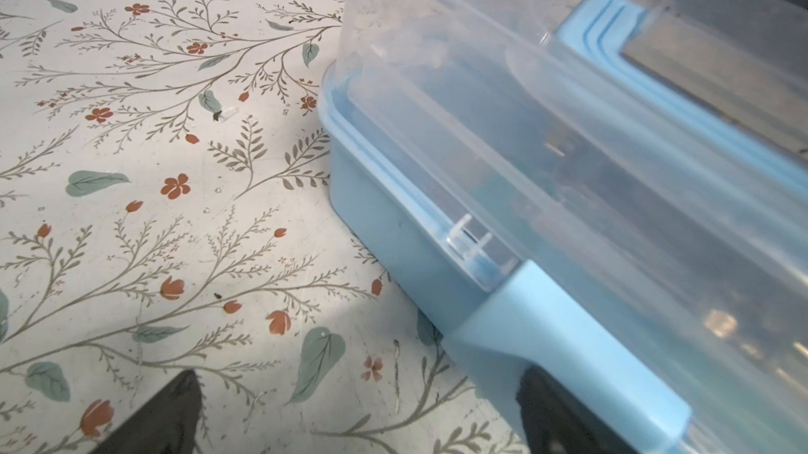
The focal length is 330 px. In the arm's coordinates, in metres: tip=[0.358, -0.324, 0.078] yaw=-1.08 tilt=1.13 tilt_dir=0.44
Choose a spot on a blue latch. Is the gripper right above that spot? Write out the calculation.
Blue latch: at (569, 343)
Spot straight below the gripper: (340, 419)
Error right in the image ≈ 0.052 m
Error up in the image ≈ 0.008 m
Image right, in the arm's axes = (cos(yaw), sin(yaw)) = (cos(-1.08), sin(-1.08)) = (0.471, -0.882)
Image up, in the arm's axes = (-sin(yaw), cos(yaw)) = (0.882, 0.471)
Move = error right × image right + error up × image up = 0.052 × (0.471, -0.882) + 0.008 × (0.882, 0.471) = (0.032, -0.042) m
Goal = tip + move = (0.358, -0.324) + (0.032, -0.042) = (0.390, -0.366) m
Distance to move = √(0.032² + (-0.042)²) = 0.053 m
Lined up (within 0.02 m)? 0.053 ≥ 0.02, so no
